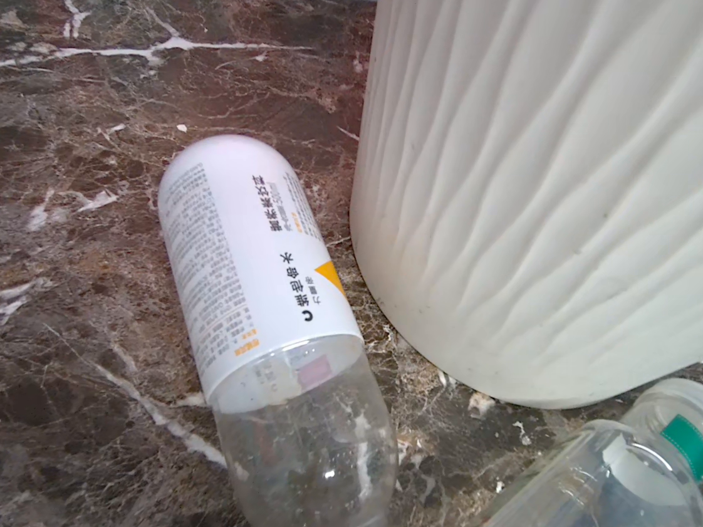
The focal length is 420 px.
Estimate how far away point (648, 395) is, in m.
0.22
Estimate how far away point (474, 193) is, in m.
0.14
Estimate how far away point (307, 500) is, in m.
0.14
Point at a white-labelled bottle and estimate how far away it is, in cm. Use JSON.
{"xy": [293, 396], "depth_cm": 14.7}
